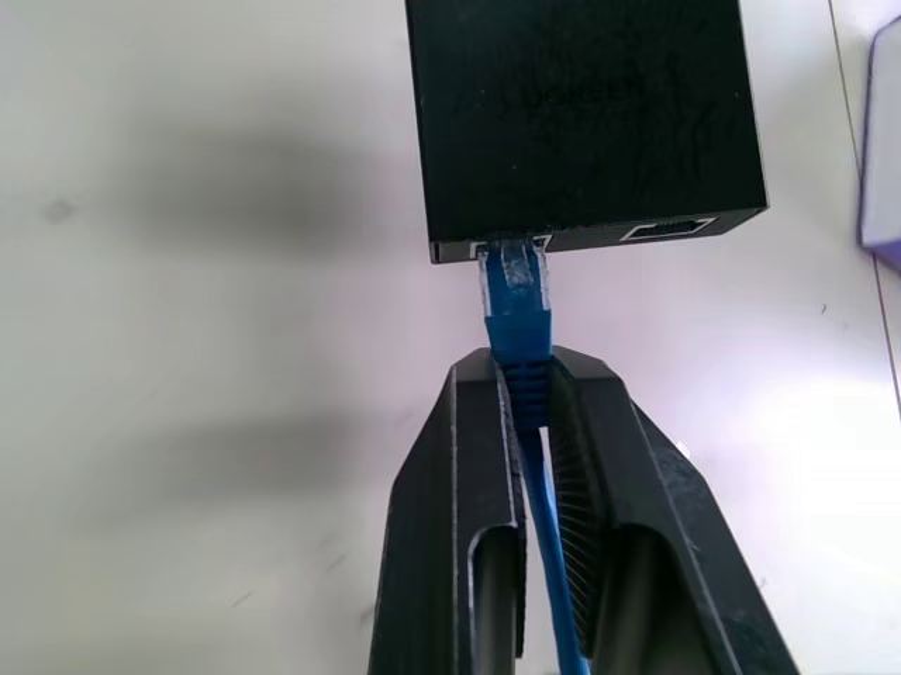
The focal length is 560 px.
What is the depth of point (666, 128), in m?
0.081
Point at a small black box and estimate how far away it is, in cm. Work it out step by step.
Pixel: (586, 123)
Edges: (420, 132), (750, 99)
Size in pixels = sqrt((750 - 420)^2 + (132 - 99)^2) = 332 px
Physical size ≈ 4.9 cm
Depth = focal length * physical size / size in pixels = 560 * 4.9 / 332 = 8.3 cm
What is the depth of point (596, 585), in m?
0.065
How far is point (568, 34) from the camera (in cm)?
8.2
